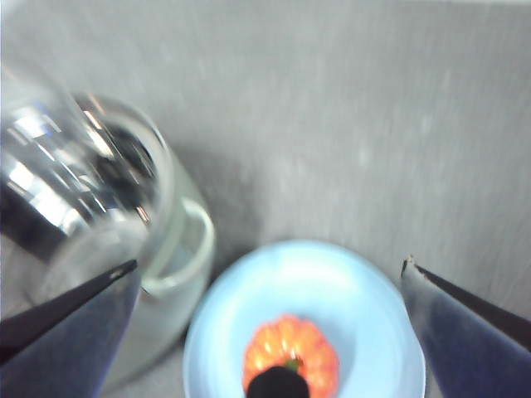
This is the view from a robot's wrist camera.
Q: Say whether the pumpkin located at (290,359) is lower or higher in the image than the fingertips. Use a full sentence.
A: In the image, the pumpkin located at (290,359) appears lower than the fingertips.
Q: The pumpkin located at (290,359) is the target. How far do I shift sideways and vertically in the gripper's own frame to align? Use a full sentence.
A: The gripper should go 1.4 centimeters to the right and 14.1 centimeters down.
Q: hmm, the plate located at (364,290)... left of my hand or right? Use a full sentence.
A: Measured against the claw, the plate located at (364,290) lies right.
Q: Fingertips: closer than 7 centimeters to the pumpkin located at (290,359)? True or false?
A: false
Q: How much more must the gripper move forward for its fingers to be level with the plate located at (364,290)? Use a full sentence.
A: The axial distance from the jaws to the plate located at (364,290) is 17.8 centimeters.
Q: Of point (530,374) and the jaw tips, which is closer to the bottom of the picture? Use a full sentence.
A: Point (530,374) is closer to the bottom edge than the jaw tips.
